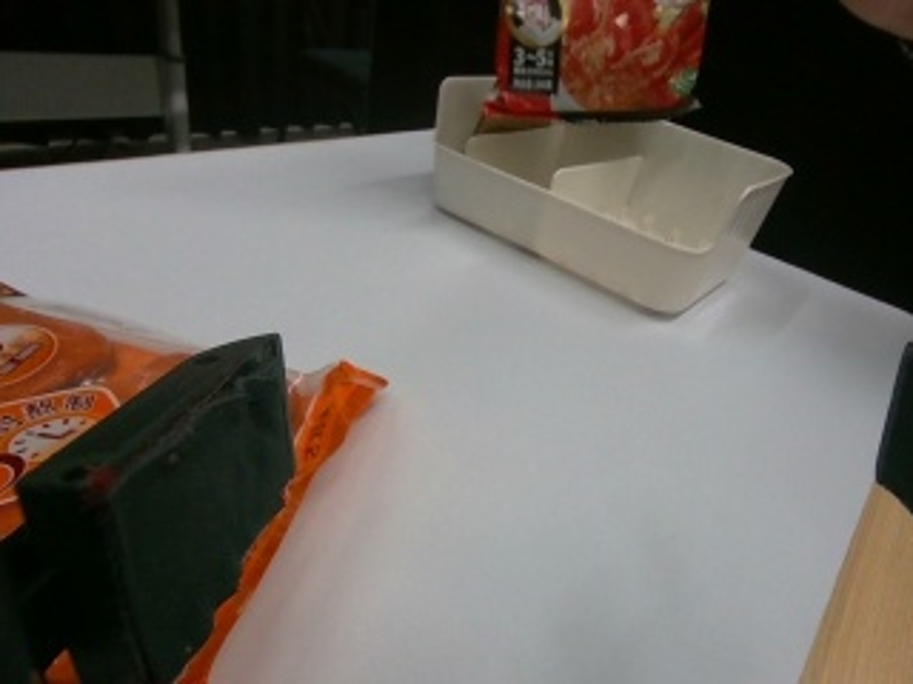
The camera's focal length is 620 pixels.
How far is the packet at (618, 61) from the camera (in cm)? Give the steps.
True span ≈ 14.0 cm
Opposite edges: (497, 61), (700, 61)
Span in pixels = 700 - 497 = 203 px
Depth = focal length * true span / span in pixels = 620 * 14.0 / 203 = 42.8 cm
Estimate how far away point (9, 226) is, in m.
0.327
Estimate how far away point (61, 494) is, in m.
0.053
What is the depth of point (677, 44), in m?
0.411
